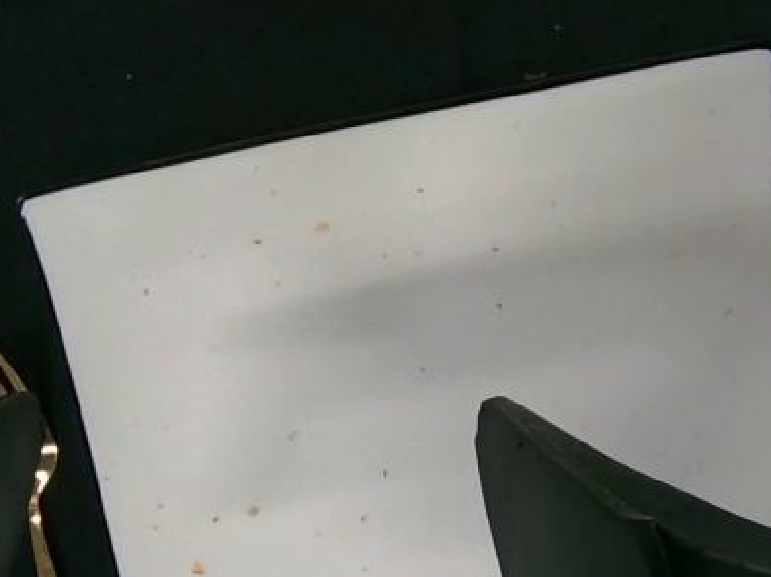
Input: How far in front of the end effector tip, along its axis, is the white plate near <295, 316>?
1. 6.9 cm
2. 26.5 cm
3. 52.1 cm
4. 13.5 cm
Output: 1
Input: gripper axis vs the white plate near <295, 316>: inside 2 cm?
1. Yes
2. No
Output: 2
